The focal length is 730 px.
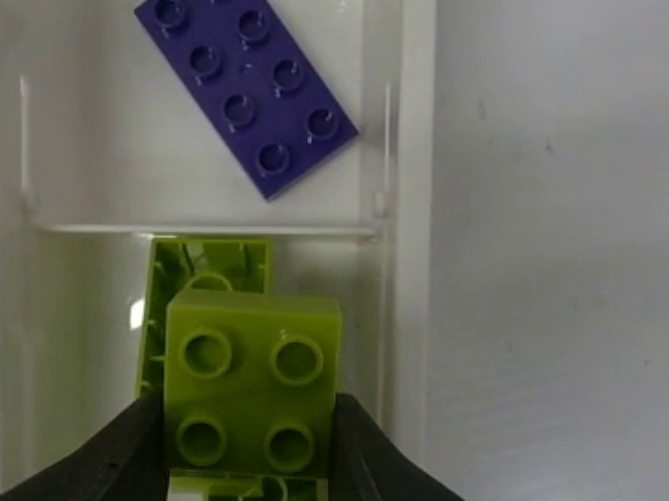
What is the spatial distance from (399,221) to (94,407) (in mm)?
111

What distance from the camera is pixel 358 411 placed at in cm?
13.0

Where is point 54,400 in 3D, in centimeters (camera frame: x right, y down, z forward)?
(-7.2, 3.8, 17.8)

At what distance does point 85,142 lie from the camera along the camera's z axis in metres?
0.209

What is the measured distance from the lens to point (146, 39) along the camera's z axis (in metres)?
0.211

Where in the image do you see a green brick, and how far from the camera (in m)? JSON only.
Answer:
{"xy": [251, 384], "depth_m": 0.131}

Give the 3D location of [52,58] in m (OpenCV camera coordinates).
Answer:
(-0.074, -0.050, 0.188)

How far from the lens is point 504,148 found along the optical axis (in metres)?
0.218

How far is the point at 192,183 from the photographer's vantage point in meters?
0.211

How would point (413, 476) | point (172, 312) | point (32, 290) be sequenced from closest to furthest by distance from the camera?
point (413, 476)
point (172, 312)
point (32, 290)

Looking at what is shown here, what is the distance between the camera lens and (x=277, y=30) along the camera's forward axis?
0.203m

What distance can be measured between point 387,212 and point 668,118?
10.5 centimetres

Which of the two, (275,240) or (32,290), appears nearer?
(32,290)

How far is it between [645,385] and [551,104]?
8.7 cm

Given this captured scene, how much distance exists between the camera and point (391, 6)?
0.562 feet

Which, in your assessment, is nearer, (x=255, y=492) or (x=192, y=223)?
(x=255, y=492)

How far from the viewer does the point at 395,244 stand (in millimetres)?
156

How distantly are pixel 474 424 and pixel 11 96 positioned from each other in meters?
0.153

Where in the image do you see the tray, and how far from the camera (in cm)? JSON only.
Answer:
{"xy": [2, 159], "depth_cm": 15.5}
